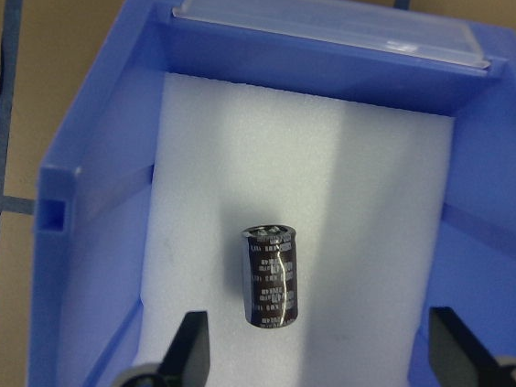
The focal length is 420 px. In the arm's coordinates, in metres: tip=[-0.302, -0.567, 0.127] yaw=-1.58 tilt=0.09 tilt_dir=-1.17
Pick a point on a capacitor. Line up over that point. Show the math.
Capacitor: at (269, 254)
Spot straight below the gripper: (296, 267)
Error right in the picture ≈ -0.014 m
Error up in the picture ≈ 0.009 m
Picture right, in the arm's axes = (cos(yaw), sin(yaw)) = (cos(-1.58), sin(-1.58)) = (-0.009, -1.000)
Picture up, in the arm's axes = (-sin(yaw), cos(yaw)) = (1.000, -0.009)
Move = error right × picture right + error up × picture up = -0.014 × (-0.009, -1.000) + 0.009 × (1.000, -0.009) = (0.009, 0.014) m
Goal = tip + move = (-0.302, -0.567) + (0.009, 0.014) = (-0.293, -0.553) m
Distance to move = √(0.009² + 0.014²) = 0.017 m
Already lined up (within 0.02 m)? 0.017 < 0.02, so yes
